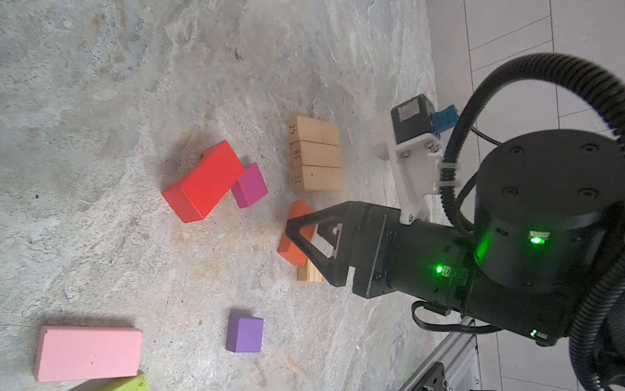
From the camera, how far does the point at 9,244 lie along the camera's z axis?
16.4 cm

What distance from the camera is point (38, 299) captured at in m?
0.169

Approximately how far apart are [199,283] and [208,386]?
0.270 feet

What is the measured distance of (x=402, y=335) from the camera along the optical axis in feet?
1.714

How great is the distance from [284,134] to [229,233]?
129mm

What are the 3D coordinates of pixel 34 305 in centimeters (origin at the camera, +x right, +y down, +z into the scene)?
(-16.9, 6.1, 16.7)

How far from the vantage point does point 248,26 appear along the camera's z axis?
1.143ft

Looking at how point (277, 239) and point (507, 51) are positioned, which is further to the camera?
point (507, 51)

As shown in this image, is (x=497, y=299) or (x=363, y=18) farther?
(x=363, y=18)

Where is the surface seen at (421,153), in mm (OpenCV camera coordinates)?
(83, -28, 286)

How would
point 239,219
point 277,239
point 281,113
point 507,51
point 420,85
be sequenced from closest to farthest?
point 239,219, point 277,239, point 281,113, point 420,85, point 507,51

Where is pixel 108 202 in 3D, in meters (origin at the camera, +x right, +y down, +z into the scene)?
(-0.144, 0.003, 0.213)

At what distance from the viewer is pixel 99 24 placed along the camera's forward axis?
0.230 metres

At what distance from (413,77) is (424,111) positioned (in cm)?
40.8

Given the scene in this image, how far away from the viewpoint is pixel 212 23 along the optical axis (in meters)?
0.313

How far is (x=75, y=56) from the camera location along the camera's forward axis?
21.4 centimetres

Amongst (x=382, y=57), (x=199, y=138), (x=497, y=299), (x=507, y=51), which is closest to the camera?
(x=497, y=299)

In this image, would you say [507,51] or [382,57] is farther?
[507,51]

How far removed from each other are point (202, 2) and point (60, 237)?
0.227 metres

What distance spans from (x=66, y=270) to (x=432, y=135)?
0.910 feet

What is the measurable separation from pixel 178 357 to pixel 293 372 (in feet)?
0.464

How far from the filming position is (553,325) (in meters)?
0.211

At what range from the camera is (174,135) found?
0.862 feet
